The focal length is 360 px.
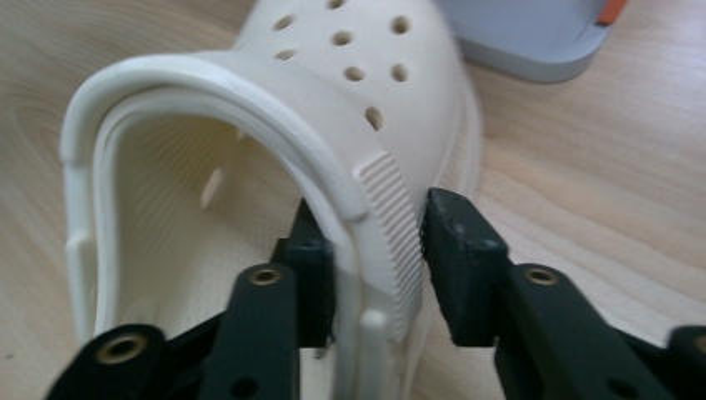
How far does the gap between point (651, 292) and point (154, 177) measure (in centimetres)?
17.5

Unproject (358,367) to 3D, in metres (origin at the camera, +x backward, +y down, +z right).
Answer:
(-0.083, 0.039, 0.002)

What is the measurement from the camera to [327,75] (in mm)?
106

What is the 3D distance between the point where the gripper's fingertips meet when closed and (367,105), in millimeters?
35

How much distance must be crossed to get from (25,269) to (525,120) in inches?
10.58

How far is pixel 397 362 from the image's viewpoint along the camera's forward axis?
8.5 cm

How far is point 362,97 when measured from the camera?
102 millimetres

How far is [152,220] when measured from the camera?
4.96 inches

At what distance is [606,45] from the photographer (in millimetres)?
176

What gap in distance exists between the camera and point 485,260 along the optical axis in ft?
0.236

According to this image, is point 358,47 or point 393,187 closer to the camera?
point 393,187

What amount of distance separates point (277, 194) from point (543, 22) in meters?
0.156

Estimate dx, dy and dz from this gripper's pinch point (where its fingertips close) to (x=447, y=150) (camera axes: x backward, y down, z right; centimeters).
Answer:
(-0.6, -2.3, 2.2)

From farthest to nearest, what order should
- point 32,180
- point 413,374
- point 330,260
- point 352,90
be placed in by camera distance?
1. point 32,180
2. point 413,374
3. point 352,90
4. point 330,260

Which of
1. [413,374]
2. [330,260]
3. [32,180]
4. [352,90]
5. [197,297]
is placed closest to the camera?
[330,260]

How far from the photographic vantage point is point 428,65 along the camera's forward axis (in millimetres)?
123

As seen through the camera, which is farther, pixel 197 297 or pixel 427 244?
pixel 197 297

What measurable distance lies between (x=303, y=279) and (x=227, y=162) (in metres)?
0.116

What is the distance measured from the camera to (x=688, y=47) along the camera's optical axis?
0.546 ft

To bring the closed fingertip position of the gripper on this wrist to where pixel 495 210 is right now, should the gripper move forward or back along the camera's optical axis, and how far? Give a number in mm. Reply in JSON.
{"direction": "forward", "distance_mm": 40}

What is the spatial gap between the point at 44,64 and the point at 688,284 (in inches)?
16.13

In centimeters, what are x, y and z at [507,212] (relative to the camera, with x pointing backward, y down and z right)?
(-15.1, 0.5, 6.5)

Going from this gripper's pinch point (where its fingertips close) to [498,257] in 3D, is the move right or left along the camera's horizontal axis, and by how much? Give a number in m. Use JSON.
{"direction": "right", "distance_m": 0.020}

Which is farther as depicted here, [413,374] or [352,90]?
[413,374]

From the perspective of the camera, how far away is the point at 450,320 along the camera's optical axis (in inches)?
3.14

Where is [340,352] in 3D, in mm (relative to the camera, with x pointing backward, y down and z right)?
(-82, 35, -3)
